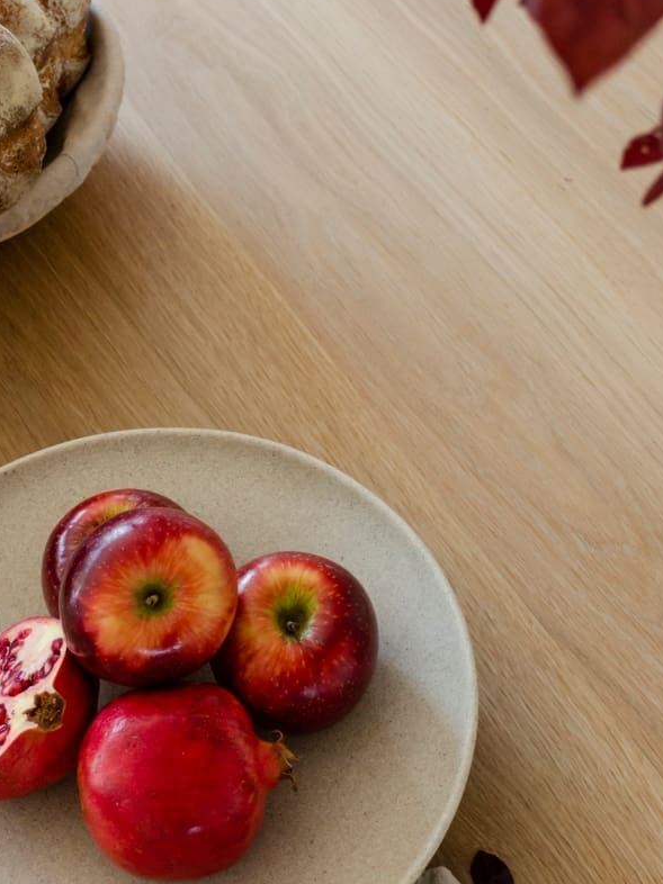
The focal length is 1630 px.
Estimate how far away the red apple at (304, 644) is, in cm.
71.4
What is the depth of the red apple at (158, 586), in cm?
69.3
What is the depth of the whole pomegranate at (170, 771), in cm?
66.7
